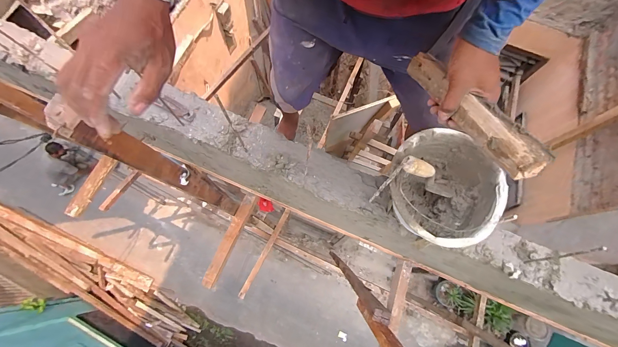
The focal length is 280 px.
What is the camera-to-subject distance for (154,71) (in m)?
0.305

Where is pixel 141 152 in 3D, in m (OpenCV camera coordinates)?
(-0.297, -0.037, 0.493)

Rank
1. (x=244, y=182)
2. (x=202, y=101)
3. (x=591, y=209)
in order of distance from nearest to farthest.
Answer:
(x=202, y=101), (x=244, y=182), (x=591, y=209)

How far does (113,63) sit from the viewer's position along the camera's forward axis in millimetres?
274

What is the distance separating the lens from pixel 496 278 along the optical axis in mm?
802

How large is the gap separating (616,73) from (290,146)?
7.688ft

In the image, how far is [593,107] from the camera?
1856 millimetres

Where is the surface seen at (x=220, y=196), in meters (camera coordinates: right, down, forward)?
(-0.278, 0.073, 0.870)

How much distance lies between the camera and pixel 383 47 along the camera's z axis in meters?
0.569

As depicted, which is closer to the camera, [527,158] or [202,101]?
[527,158]

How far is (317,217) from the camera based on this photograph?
1.017 meters

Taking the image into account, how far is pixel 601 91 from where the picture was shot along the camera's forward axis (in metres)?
1.846

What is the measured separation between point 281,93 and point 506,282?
0.824 metres

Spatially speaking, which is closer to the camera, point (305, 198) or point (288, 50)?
point (288, 50)

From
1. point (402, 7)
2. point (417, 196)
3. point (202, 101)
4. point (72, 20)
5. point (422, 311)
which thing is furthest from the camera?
point (422, 311)

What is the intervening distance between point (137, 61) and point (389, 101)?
1039mm

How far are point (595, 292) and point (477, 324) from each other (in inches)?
64.49

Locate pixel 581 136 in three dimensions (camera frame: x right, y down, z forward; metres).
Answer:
(1.816, -0.250, 1.855)

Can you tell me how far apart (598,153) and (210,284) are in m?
2.336

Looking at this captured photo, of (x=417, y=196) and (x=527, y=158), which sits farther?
(x=417, y=196)

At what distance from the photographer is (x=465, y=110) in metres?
0.389

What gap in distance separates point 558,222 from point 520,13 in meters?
1.909

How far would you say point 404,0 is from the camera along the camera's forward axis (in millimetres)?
432
